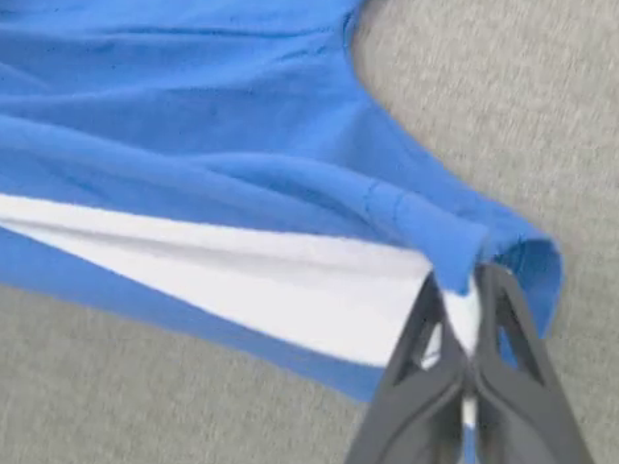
1. What's the camera's distance to the surface at (x=316, y=9)? I need it in cm. Reply in plain English.
I'd estimate 25.7 centimetres.
2. What's the camera's distance to the surface at (x=12, y=37)? I need it in cm. Reply in plain English.
I'd estimate 28.7 centimetres.
3. What's the camera's distance to the surface at (x=107, y=218)? I need it in cm. Reply in plain English.
I'd estimate 20.3 centimetres.
4. What's the camera's distance to the surface at (x=456, y=23)? I need it in cm. Reply in plain English.
I'd estimate 24.3 centimetres.
5. What's the camera's distance to the surface at (x=157, y=438)? I need it in cm. Reply in plain English.
I'd estimate 22.5 centimetres.
6. What's the camera's distance to the surface at (x=302, y=107)? I need it in cm. Reply in plain English.
I'd estimate 24.0 centimetres.
